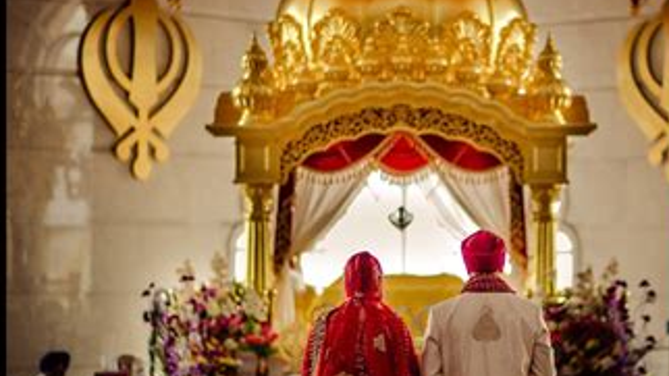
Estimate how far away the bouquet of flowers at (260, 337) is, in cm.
1293.8
